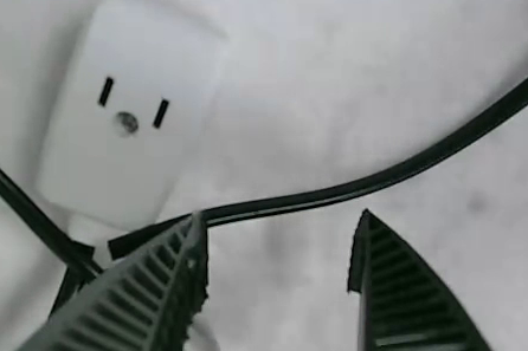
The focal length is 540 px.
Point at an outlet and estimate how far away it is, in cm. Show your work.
Pixel: (142, 76)
Endpoints: (88, 216), (170, 7)
Apparent size = sqrt((170 - 88)^2 + (216 - 7)^2) = 225 px
True size ≈ 4.8 cm
Depth = focal length * true size / apparent size = 540 * 4.8 / 225 = 11.5 cm
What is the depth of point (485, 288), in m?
0.138
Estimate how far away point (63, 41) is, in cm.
12.1
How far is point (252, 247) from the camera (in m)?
0.134
